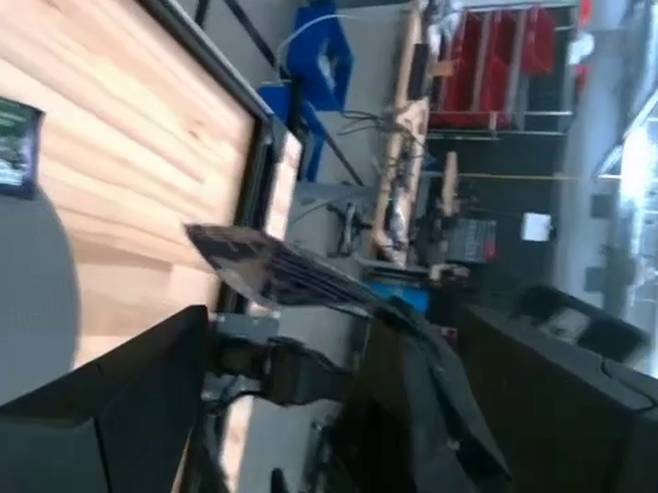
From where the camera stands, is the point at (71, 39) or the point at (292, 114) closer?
the point at (71, 39)

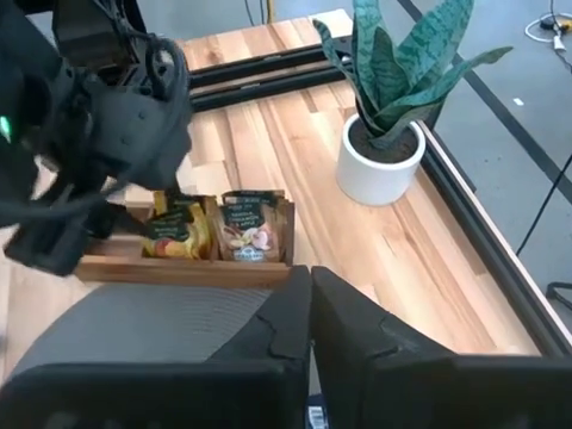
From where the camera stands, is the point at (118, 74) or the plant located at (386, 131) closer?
the plant located at (386, 131)

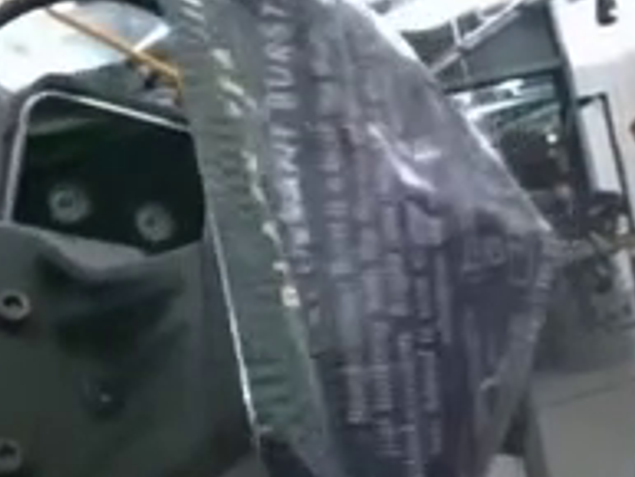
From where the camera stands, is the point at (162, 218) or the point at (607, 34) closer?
the point at (162, 218)

